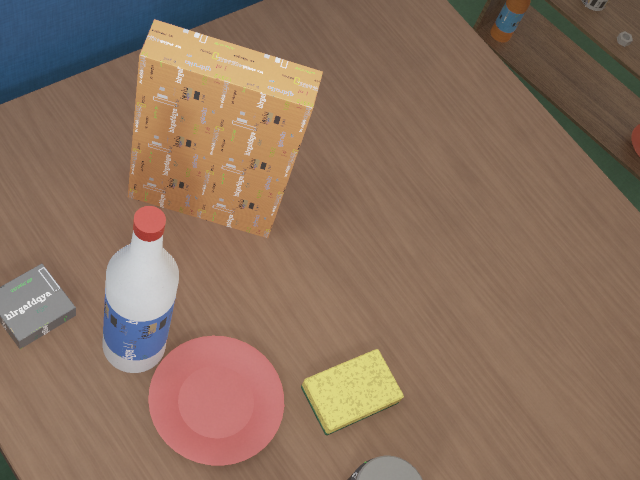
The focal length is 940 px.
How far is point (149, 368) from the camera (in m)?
1.139
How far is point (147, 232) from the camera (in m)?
0.891
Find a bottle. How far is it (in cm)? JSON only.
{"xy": [139, 296], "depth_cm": 96.9}
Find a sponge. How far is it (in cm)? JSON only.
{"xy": [351, 391], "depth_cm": 115.8}
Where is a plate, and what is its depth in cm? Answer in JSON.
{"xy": [216, 400], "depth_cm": 113.7}
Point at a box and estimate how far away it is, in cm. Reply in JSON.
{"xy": [33, 306], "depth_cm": 112.2}
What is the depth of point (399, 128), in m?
1.410
